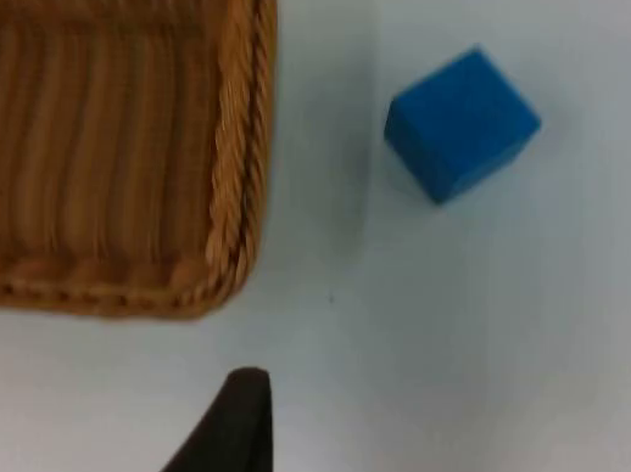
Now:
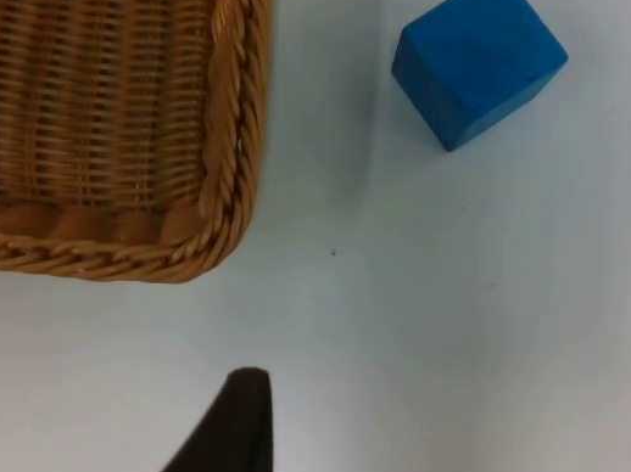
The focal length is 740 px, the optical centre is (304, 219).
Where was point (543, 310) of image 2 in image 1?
[531, 356]
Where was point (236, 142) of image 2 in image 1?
[242, 197]
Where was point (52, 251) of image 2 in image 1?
[71, 293]
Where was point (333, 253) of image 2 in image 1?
[331, 303]
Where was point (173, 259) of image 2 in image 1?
[183, 299]
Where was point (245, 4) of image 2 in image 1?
[250, 77]
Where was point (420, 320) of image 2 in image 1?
[415, 366]
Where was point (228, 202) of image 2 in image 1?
[233, 249]
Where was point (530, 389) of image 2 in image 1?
[521, 433]
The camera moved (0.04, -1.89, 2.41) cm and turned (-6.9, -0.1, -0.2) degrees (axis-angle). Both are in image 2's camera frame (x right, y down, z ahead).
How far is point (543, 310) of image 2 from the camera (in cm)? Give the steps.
In image 1: (531, 356)
Lens distortion: small
Corrected for the turn = (531, 356) rotated by (6.9, 0.1, 0.2) degrees = (529, 266)
Disparity in y = 266 − 310 = -44 px
Pixels from centre = 266 − 219 = 47 px
Depth = (focal length × move down − pixels from centre × move ahead) ÷ disparity = (740 × (-1.89) − 47 × 2.41) ÷ (-44) = (-1398.6 − 113.27) ÷ (-44) = -1511.87 ÷ (-44) = 34.4 cm
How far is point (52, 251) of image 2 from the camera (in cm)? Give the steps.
In image 1: (71, 293)
Lens distortion: small
Corrected for the turn = (71, 293) rotated by (6.9, 0.1, 0.2) degrees = (73, 203)
Disparity in y = 203 − 251 = -48 px
Pixels from centre = 203 − 219 = -16 px
Depth = (focal length × move down − pixels from centre × move ahead) ÷ disparity = (740 × (-1.89) − (-16) × 2.41) ÷ (-48) = (-1398.6 − (-38.56)) ÷ (-48) = -1360.04 ÷ (-48) = 28.3 cm
